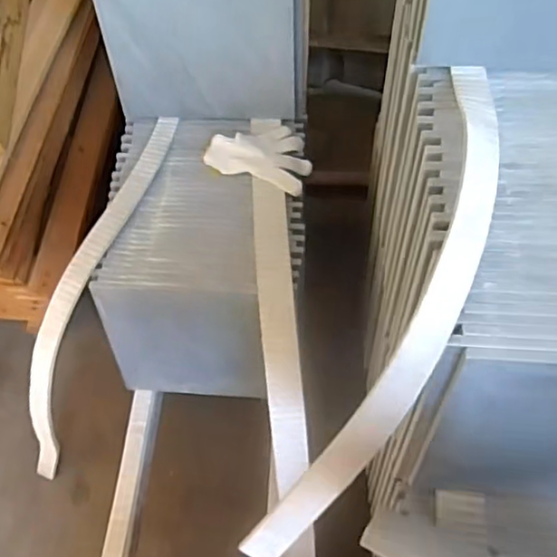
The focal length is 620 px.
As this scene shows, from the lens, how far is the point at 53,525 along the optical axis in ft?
3.943

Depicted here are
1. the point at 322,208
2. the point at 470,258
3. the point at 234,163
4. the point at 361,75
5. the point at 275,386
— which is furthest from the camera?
the point at 361,75

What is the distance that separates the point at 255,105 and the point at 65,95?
1.420ft

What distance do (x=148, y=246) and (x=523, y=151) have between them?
1.835ft

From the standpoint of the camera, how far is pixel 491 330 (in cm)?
55.0

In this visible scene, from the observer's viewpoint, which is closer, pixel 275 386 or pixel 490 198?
pixel 490 198

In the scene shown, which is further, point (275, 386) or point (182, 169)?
point (182, 169)

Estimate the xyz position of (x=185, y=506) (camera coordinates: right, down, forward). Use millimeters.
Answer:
(-176, 427, 1188)

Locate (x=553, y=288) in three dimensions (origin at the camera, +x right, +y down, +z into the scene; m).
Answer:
(0.244, 0.008, 0.571)

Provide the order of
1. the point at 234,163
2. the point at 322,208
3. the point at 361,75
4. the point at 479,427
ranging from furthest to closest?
the point at 361,75, the point at 322,208, the point at 234,163, the point at 479,427

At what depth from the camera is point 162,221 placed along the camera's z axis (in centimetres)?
97.4

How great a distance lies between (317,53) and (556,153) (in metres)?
1.021

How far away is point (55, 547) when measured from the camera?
1191 millimetres

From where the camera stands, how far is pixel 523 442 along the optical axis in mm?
722

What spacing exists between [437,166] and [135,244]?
1.650 ft

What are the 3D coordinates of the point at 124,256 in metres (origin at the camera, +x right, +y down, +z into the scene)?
(-0.239, -0.034, 0.954)

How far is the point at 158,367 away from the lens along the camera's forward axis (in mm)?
1041

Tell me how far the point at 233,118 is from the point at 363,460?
0.690 metres

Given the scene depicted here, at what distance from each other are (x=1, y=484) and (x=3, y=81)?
77.0cm

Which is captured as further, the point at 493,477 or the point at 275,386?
the point at 275,386

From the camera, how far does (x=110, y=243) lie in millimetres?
947

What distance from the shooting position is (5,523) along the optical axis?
1.193 m

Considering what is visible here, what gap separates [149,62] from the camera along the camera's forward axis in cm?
98.2
